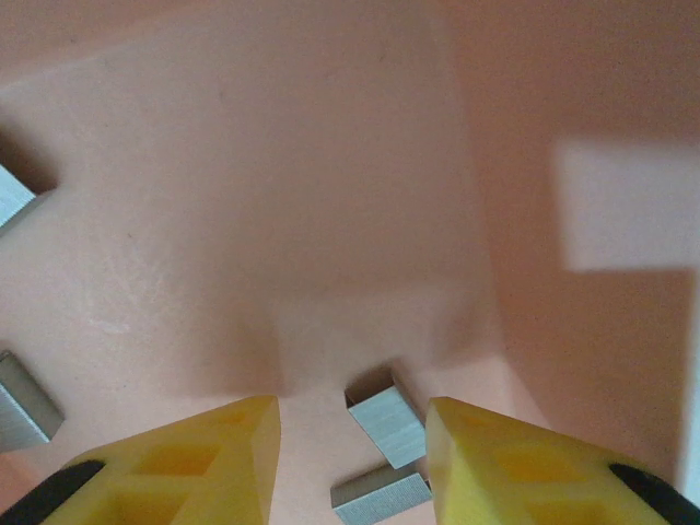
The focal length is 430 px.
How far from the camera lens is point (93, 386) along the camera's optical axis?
0.093m

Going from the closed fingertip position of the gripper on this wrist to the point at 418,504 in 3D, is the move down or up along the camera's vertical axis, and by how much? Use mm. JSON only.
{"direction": "down", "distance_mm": 32}

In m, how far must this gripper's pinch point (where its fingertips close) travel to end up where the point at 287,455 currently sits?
0.028

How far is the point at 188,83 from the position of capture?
0.068 meters

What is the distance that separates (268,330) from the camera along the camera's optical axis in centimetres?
9.2

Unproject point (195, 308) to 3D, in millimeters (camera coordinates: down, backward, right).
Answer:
(9, -87, -31)

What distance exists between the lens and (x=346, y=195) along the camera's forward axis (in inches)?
3.16

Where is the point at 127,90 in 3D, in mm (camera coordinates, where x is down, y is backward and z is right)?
(-27, -67, -35)

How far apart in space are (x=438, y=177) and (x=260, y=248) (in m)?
0.036

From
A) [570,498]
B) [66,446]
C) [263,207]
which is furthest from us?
[66,446]

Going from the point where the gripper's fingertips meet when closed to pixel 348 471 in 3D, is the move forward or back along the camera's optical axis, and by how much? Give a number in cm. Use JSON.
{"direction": "forward", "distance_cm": 2.1}

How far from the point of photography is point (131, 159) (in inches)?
2.85

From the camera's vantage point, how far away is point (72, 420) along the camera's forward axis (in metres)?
0.096

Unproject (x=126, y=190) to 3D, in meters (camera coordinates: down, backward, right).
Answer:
(-0.013, -0.075, -0.039)

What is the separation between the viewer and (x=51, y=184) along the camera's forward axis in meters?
0.073

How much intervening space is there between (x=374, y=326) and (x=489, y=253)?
0.029m

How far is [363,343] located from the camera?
0.096 m

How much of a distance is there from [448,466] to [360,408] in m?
0.027

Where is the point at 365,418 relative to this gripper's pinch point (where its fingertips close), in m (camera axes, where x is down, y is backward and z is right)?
(0.003, -0.006, 0.003)

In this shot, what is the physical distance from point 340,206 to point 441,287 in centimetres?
2.9

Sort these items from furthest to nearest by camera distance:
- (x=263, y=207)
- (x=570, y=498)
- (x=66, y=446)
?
(x=66, y=446)
(x=263, y=207)
(x=570, y=498)

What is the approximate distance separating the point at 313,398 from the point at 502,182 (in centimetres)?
6.4

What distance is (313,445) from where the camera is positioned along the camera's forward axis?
0.357ft

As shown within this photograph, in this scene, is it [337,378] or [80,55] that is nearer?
[80,55]

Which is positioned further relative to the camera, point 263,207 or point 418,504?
point 418,504
